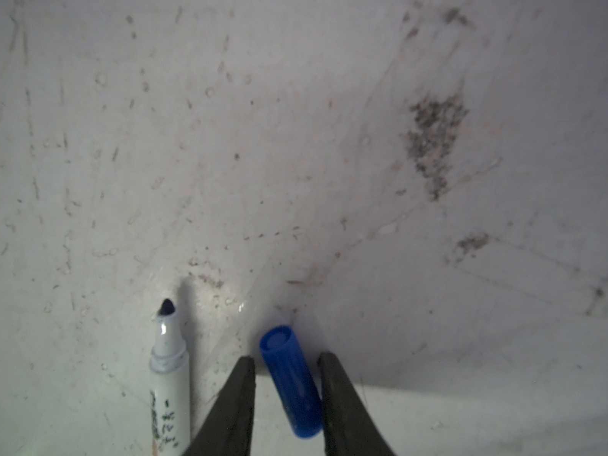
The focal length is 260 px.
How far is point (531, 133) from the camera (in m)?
0.071
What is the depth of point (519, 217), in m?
0.077
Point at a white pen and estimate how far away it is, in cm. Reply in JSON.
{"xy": [170, 431], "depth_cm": 9.5}
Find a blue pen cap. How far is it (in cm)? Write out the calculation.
Location: (282, 353)
Endpoints: (276, 388), (311, 375)
Span in pixels = sqrt((311 - 276)^2 + (388 - 375)^2) = 37 px
Actual span ≈ 1.3 cm
Distance = focal length * actual span / span in pixels = 260 * 1.3 / 37 = 9.1 cm
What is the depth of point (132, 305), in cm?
9.8
